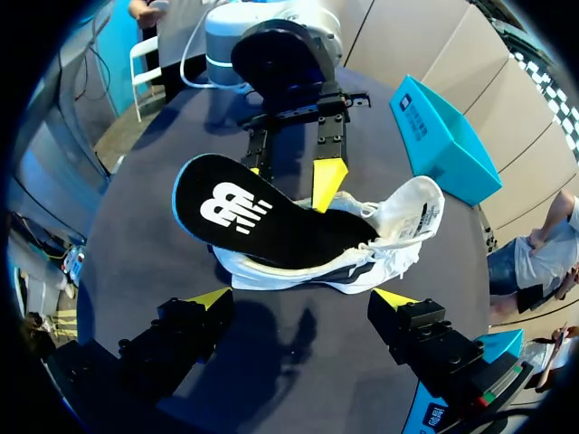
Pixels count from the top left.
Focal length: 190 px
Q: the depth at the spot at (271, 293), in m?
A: 0.233 meters from the camera.
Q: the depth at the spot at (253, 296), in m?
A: 0.226 meters from the camera.
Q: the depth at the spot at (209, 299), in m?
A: 0.081 meters from the camera.
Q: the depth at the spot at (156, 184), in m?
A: 0.249 meters from the camera.
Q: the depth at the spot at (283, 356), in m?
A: 0.201 meters from the camera.
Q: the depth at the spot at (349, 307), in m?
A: 0.245 meters from the camera.
